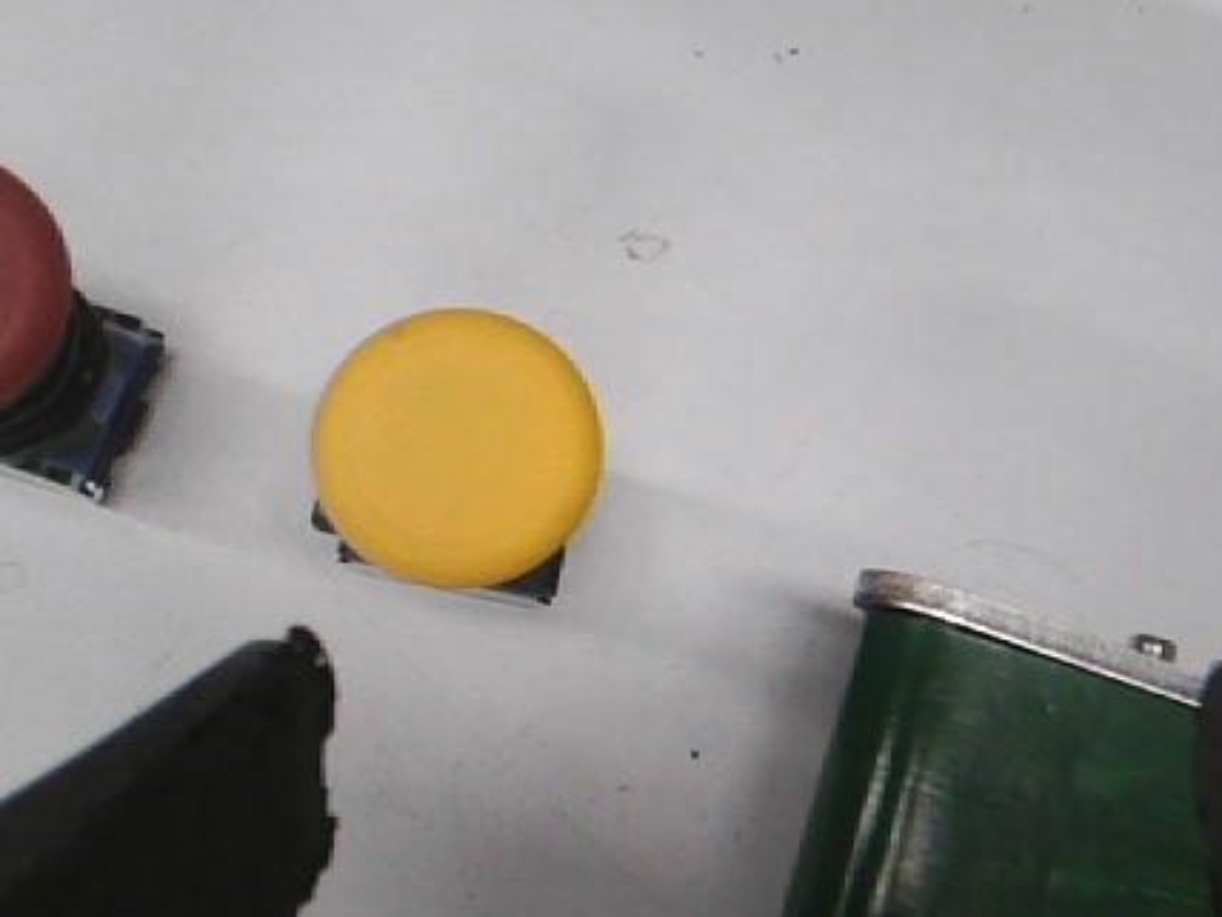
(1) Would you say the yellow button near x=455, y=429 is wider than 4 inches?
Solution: No
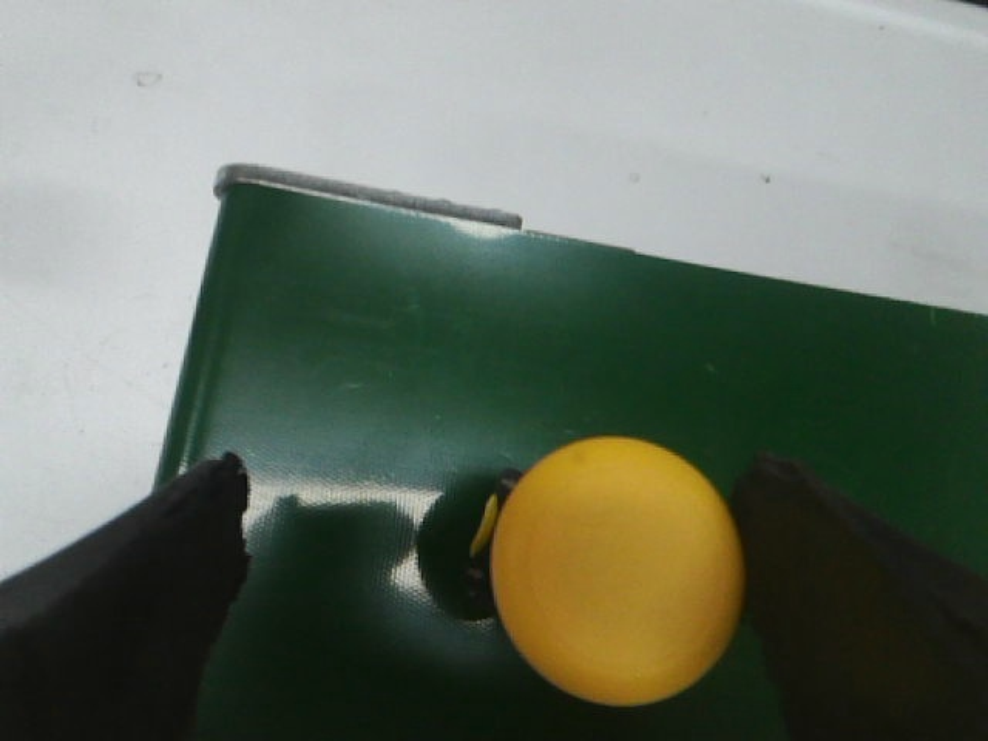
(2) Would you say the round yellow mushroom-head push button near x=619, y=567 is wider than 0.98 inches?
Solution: Yes
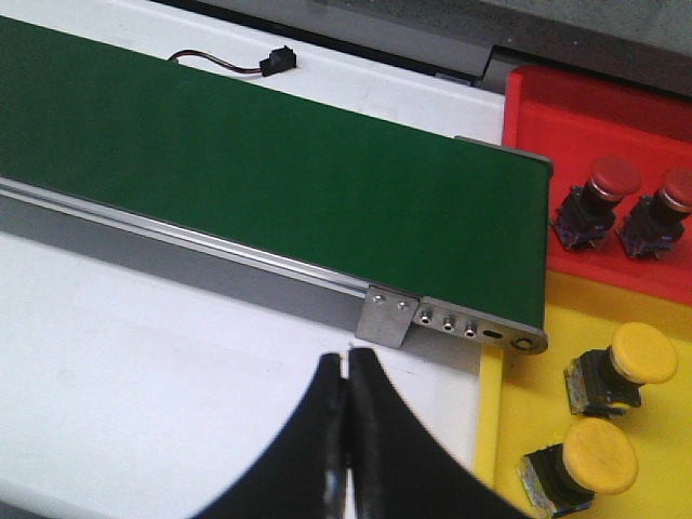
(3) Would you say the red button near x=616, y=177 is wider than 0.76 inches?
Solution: Yes
